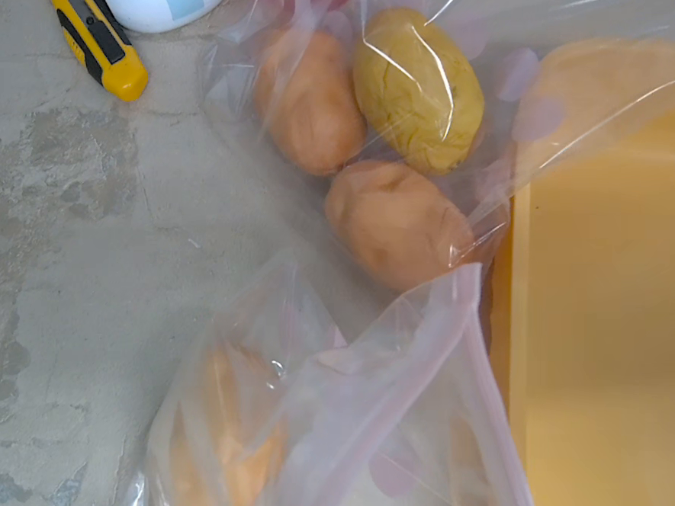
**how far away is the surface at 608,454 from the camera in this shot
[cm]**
31.3 centimeters

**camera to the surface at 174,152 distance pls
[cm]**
34.9 centimeters

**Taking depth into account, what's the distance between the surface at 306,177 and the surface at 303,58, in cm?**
7.0 centimeters

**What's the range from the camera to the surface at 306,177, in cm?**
35.2 centimeters

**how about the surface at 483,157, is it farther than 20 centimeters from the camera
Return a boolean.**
True

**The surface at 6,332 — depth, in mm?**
295 millimeters

